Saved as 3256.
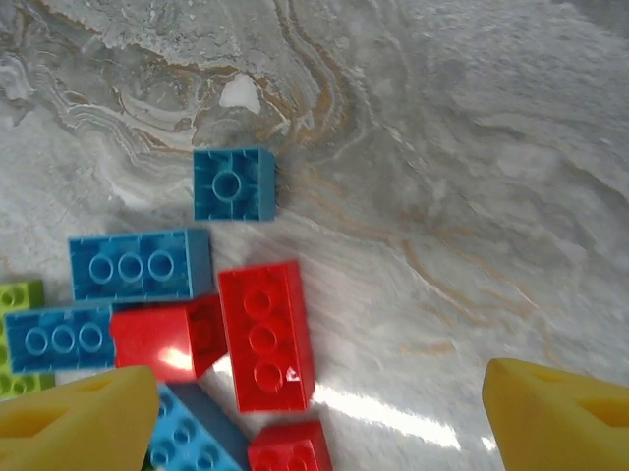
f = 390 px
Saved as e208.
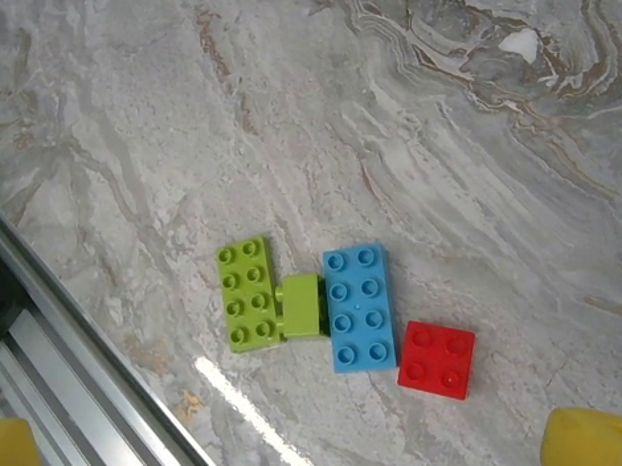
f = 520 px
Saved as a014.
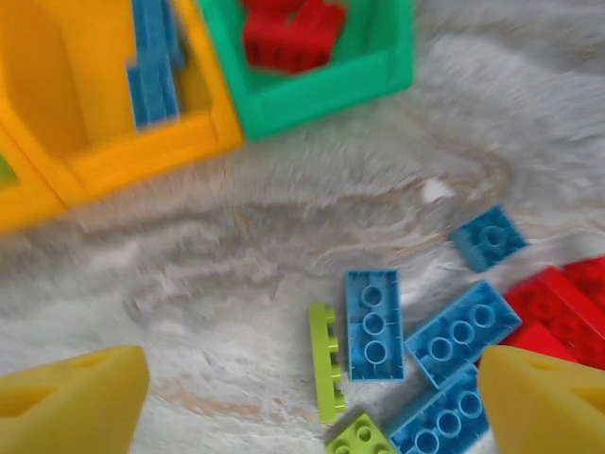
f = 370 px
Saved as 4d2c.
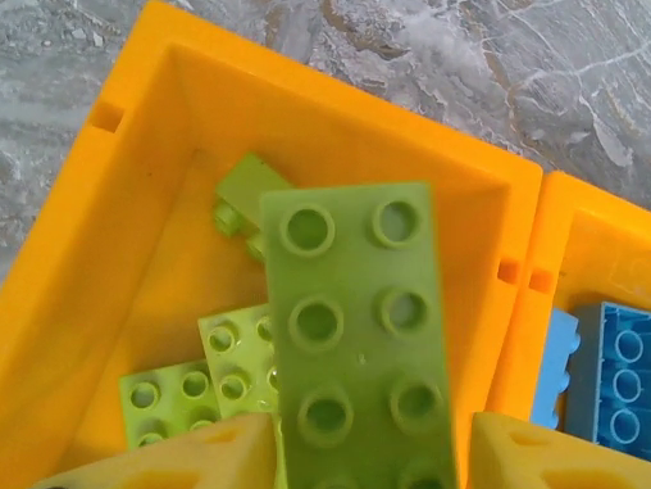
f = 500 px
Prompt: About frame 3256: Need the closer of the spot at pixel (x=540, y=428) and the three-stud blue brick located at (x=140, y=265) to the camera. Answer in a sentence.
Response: Of the spot at pixel (x=540, y=428) and the three-stud blue brick located at (x=140, y=265), the lower depth value goes to the spot at pixel (x=540, y=428).

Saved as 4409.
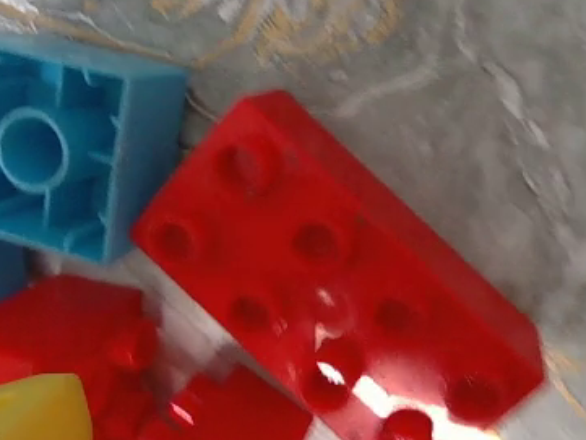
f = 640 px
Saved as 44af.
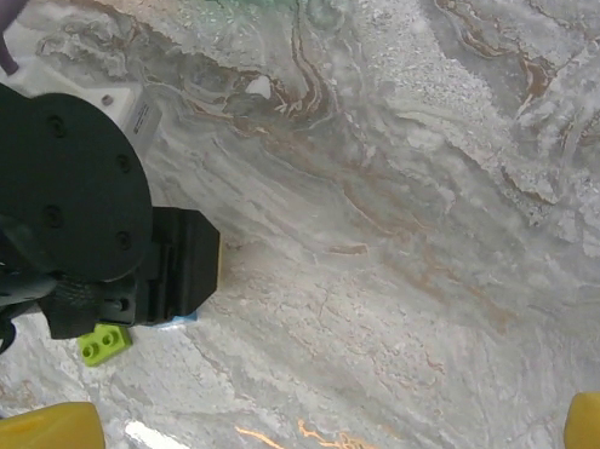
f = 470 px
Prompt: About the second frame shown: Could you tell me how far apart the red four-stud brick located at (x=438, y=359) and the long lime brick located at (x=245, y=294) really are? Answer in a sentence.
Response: Taking depth into account, the red four-stud brick located at (x=438, y=359) and the long lime brick located at (x=245, y=294) are 11.4cm apart.

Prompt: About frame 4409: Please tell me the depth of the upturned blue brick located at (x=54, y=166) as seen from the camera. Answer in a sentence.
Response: The distance from the camera to the upturned blue brick located at (x=54, y=166) is 10.8cm.

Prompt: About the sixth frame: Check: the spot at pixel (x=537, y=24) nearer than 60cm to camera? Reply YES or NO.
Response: YES

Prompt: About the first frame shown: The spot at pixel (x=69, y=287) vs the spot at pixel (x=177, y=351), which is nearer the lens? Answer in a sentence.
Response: Looking at the spot at pixel (x=69, y=287) and the spot at pixel (x=177, y=351), the camera sits closer to the spot at pixel (x=177, y=351).

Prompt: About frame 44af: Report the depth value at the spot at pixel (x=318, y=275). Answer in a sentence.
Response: The distance between the camera and the spot at pixel (x=318, y=275) comes out to 31.3cm.

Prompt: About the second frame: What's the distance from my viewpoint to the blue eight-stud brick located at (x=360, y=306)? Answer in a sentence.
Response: From where the picture was taken, the blue eight-stud brick located at (x=360, y=306) is about 26.5cm away.

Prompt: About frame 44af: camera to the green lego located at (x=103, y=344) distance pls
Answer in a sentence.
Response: Looking through the camera, the green lego located at (x=103, y=344) is about 32.4cm away.

